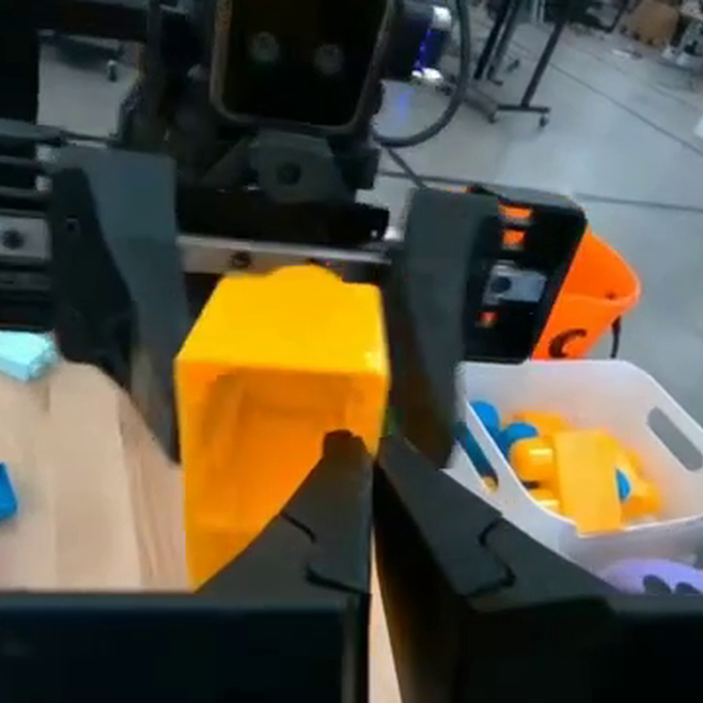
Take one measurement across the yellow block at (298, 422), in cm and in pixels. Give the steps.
Physical size ≈ 3.4 cm
Opposite edges: (180, 430), (383, 417)
Apparent size = √((383 − 180)² + (430 − 417)²) = 203 px
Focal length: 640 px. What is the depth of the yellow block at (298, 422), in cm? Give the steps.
Depth = focal length × physical size ÷ apparent size = 640 × 3.4 ÷ 203 = 10.7 cm
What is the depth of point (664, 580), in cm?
33.9
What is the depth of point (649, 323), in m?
2.79
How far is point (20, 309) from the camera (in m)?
0.18
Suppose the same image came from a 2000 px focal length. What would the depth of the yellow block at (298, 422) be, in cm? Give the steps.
Depth = focal length × physical size ÷ apparent size = 2000 × 3.4 ÷ 203 = 33.5 cm
